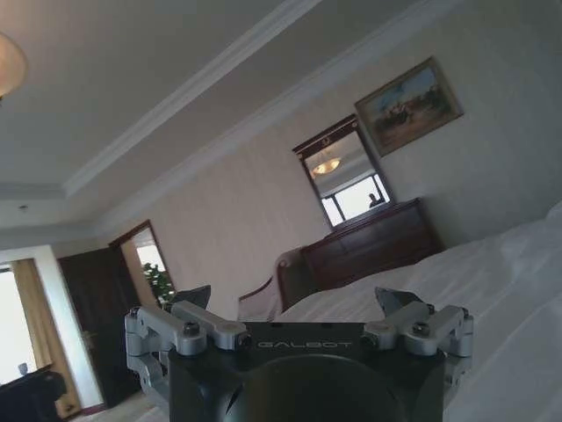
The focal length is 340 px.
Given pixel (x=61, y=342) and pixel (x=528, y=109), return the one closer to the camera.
pixel (x=528, y=109)
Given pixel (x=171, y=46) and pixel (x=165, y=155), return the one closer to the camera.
pixel (x=171, y=46)
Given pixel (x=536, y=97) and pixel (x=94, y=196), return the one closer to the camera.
pixel (x=536, y=97)
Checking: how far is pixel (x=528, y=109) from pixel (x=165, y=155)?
3.51 metres
